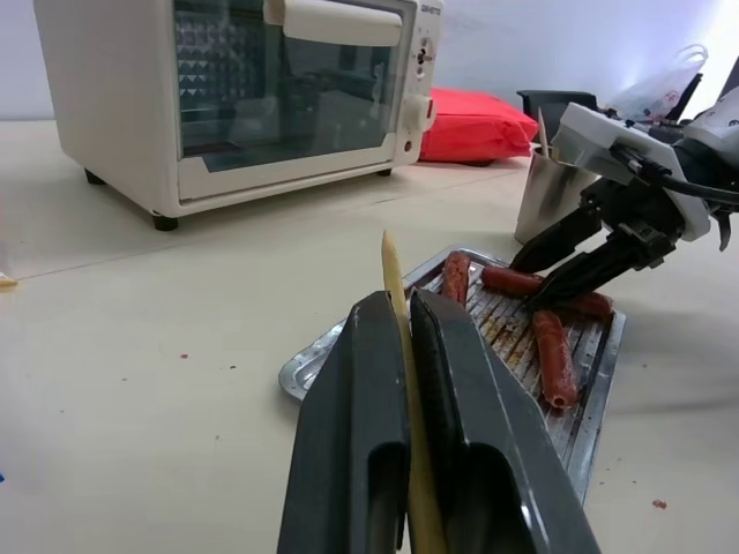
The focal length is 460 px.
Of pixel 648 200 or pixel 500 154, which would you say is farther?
pixel 500 154

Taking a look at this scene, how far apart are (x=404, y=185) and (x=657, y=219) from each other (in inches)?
11.96

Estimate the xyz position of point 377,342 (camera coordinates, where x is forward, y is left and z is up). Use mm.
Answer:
(73, -1, -10)

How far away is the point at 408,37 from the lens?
1.473ft

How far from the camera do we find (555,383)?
236mm

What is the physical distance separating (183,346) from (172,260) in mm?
97

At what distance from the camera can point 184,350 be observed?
0.239 meters

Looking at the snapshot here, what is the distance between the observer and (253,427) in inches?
7.89

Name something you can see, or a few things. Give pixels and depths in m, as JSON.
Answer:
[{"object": "wooden skewer", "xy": [396, 277], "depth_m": 0.113}]

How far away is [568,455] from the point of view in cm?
20.7

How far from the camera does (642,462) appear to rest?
0.213 metres

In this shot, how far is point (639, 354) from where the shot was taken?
28.9 cm

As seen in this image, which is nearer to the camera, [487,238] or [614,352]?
[614,352]

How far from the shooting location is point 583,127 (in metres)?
0.270

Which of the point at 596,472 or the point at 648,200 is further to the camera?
the point at 648,200

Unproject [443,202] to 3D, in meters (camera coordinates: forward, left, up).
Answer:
(0.503, -0.083, 0.084)

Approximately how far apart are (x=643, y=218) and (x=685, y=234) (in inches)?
0.99

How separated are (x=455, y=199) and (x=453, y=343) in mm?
466
